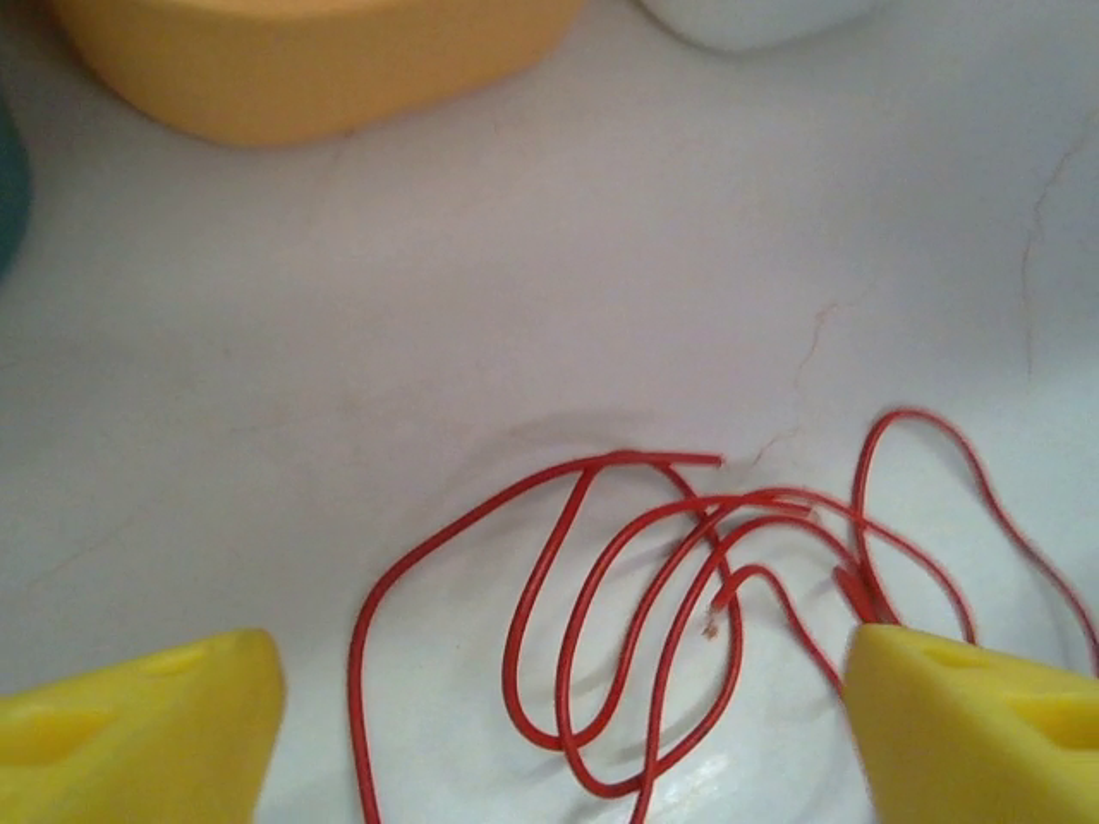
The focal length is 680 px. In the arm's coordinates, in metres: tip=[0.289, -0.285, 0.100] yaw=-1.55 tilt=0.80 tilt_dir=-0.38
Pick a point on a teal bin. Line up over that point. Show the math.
Teal bin: pixel (12, 155)
Where the gripper would land: (438, 635)
Offset right in the picture: about -0.095 m
Offset up in the picture: about 0.094 m
Picture right, in the arm's axes = (cos(yaw), sin(yaw)) = (cos(-1.55), sin(-1.55)) = (0.021, -1.000)
Picture up, in the arm's axes = (-sin(yaw), cos(yaw)) = (1.000, 0.021)
Move = offset right * picture right + offset up * picture up = -0.095 * (0.021, -1.000) + 0.094 * (1.000, 0.021) = (0.092, 0.097) m
Target = tip + move = (0.289, -0.285) + (0.092, 0.097) = (0.381, -0.188) m
Distance to move = sqrt(0.092^2 + 0.097^2) = 0.134 m
Lined up before the move (within 0.02 m)? 0.134 >= 0.02, so no
